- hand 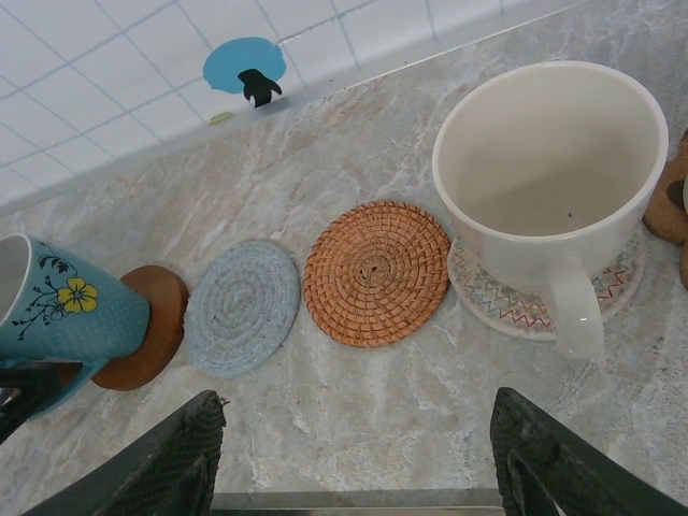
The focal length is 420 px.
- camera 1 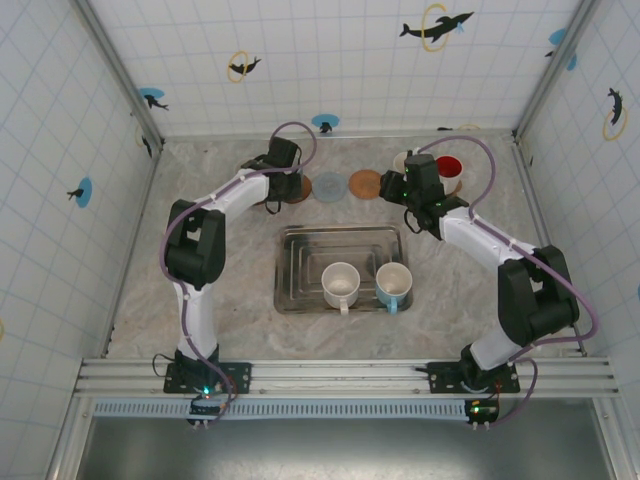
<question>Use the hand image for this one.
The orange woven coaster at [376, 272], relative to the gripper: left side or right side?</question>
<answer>right</answer>
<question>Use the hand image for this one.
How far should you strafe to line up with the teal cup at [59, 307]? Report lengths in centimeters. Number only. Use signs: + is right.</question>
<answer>-18.9</answer>
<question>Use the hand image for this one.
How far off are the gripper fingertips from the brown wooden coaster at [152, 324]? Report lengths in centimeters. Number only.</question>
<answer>30.1</answer>
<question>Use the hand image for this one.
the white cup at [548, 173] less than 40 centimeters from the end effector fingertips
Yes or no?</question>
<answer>Yes.</answer>
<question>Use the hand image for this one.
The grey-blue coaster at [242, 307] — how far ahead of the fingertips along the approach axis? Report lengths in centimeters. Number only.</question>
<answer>20.1</answer>
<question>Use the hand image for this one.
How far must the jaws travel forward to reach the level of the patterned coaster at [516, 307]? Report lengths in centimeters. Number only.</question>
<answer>13.2</answer>
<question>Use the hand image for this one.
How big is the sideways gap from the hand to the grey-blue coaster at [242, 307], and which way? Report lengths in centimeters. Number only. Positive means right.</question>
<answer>-8.5</answer>
